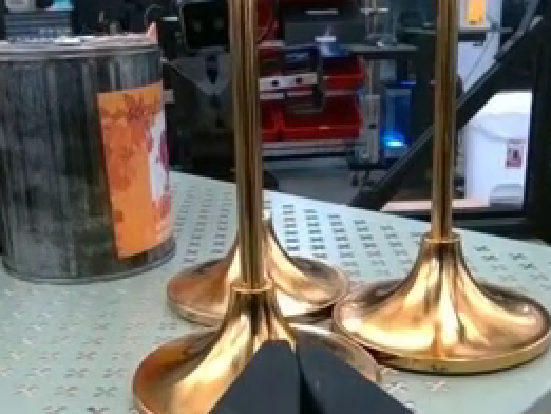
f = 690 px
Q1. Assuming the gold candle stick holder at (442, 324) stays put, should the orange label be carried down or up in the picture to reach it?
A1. Down

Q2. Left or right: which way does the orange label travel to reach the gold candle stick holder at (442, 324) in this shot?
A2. Right

